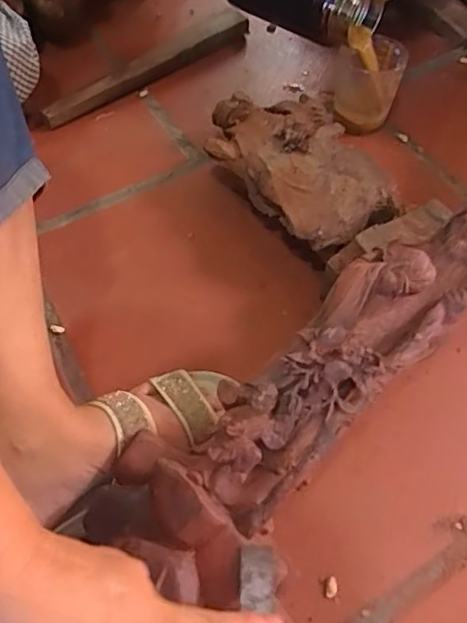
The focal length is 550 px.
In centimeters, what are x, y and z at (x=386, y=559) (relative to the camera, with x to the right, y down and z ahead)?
(12.6, 20.3, 48.2)

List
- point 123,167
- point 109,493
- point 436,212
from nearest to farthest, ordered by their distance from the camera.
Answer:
1. point 109,493
2. point 436,212
3. point 123,167

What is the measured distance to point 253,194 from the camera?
0.620m

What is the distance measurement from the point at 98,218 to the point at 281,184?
0.773 ft

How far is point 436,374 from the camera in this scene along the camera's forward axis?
0.564 metres

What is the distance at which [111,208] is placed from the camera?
678 mm

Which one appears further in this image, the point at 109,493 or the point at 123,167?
the point at 123,167

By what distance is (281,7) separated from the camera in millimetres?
677

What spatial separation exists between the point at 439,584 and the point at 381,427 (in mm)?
130

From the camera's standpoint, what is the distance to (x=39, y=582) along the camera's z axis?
280mm

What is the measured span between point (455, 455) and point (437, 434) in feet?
0.076

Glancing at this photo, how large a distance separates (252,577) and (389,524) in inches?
7.37

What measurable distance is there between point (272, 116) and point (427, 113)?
0.908ft

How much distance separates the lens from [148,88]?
79.5 centimetres

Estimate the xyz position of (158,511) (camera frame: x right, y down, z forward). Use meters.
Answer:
(-0.051, 0.135, 0.390)

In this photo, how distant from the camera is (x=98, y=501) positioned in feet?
1.365

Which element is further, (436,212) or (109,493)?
(436,212)

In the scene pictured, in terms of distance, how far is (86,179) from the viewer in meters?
0.705

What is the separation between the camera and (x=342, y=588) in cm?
46.8

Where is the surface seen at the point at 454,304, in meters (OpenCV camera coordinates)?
(0.167, -0.006, 0.425)

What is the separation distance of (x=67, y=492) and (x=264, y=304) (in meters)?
0.284

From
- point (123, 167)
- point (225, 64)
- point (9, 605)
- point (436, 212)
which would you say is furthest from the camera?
point (225, 64)

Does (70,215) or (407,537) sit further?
(70,215)
